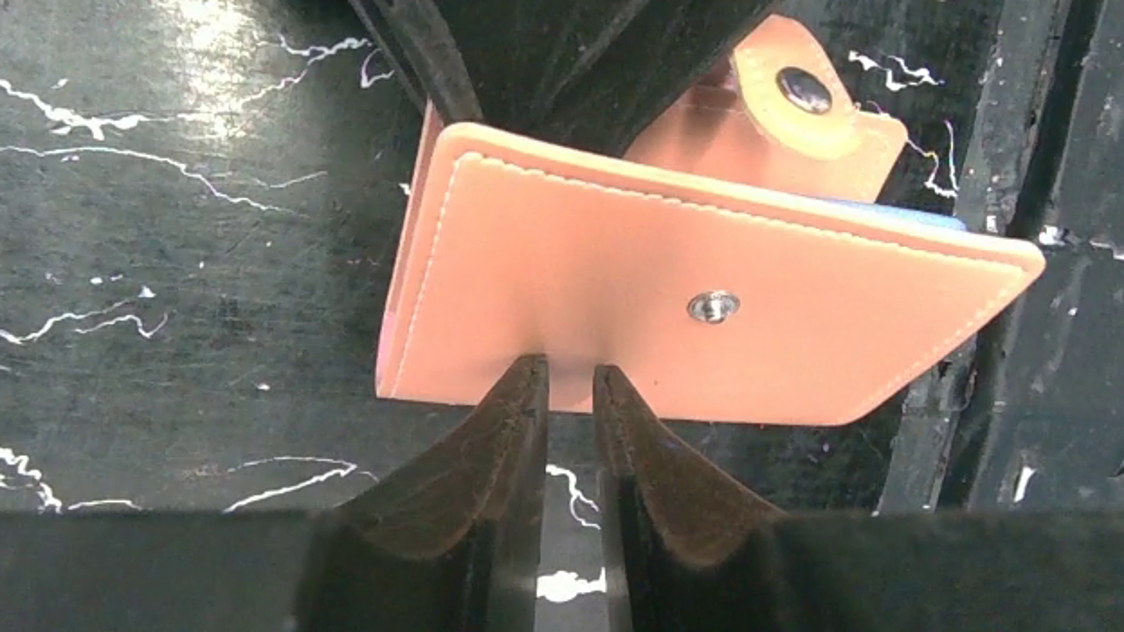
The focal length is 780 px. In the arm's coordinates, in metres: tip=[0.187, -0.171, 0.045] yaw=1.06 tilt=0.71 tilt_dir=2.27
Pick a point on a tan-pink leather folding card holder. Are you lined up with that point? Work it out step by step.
Tan-pink leather folding card holder: pixel (669, 261)
Spot straight below the gripper: (563, 376)
Error right in the image ≈ 0.012 m
Error up in the image ≈ 0.025 m
Image right, in the arm's axes = (cos(yaw), sin(yaw)) = (cos(1.06), sin(1.06)) = (0.489, 0.872)
Image up, in the arm's axes = (-sin(yaw), cos(yaw)) = (-0.872, 0.489)
Move = error right × image right + error up × image up = 0.012 × (0.489, 0.872) + 0.025 × (-0.872, 0.489) = (-0.016, 0.023) m
Goal = tip + move = (0.187, -0.171) + (-0.016, 0.023) = (0.171, -0.148) m
Length of the move = √((-0.016)² + 0.023²) = 0.028 m
Lined up (within 0.02 m)? 0.028 ≥ 0.02, so no
